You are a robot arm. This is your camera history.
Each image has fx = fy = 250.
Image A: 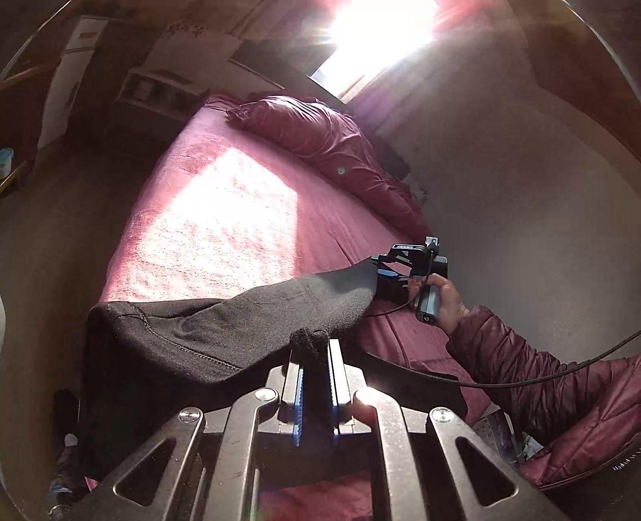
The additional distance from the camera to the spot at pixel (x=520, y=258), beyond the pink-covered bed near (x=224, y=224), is 45.0 inches.
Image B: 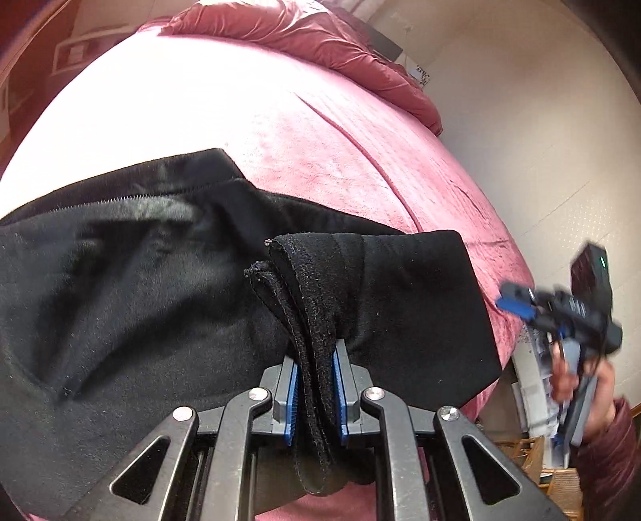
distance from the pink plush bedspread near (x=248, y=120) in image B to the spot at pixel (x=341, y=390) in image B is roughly 14.1 inches
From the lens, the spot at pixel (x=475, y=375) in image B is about 8.0 inches away.
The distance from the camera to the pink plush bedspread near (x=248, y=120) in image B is 11.7 inches.
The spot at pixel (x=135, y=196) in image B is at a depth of 5.2 inches.
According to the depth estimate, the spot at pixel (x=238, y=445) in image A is 2.0 inches from the camera.
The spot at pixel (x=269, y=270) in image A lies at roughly 16.4 inches from the camera.
